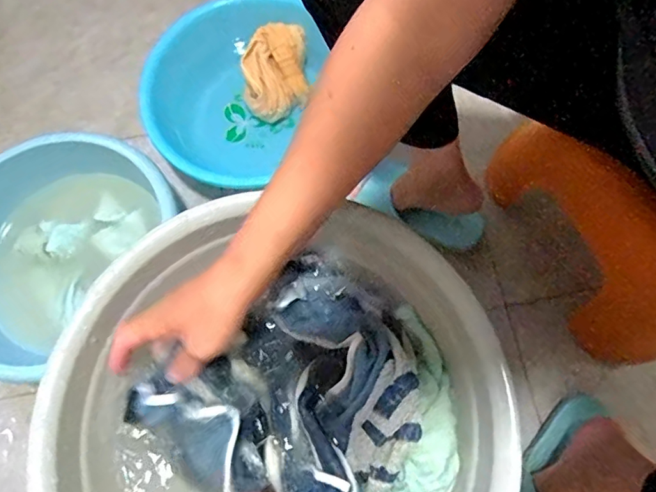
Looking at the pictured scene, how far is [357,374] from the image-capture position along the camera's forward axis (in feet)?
1.249

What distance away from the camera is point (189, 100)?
0.769 m

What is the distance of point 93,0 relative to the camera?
865 mm

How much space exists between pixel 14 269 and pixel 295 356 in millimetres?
495

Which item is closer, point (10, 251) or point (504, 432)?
point (504, 432)

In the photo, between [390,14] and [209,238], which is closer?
[390,14]

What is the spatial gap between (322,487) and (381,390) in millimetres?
93

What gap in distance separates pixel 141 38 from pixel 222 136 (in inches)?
11.07

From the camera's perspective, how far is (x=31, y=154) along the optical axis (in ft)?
2.208

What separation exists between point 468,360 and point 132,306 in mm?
271

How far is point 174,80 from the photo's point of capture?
0.755 metres

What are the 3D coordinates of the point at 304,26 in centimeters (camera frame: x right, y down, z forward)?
(-3.8, -35.7, 77.9)

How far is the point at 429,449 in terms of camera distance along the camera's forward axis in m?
0.360

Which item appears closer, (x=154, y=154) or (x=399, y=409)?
(x=399, y=409)

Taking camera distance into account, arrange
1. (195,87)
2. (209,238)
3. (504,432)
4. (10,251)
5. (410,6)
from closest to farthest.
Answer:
(410,6) < (504,432) < (209,238) < (10,251) < (195,87)

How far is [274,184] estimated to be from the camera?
32.8 cm

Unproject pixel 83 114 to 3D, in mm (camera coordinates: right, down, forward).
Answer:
(-408, -220, 810)

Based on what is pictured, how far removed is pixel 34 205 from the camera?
0.701 meters

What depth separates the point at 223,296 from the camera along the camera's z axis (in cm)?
33.7

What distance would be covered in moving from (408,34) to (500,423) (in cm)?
26.8

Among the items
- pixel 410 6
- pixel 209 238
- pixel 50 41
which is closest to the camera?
pixel 410 6

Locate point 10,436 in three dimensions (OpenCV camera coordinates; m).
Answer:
(-0.440, 0.262, 0.697)

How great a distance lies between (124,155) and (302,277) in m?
0.406
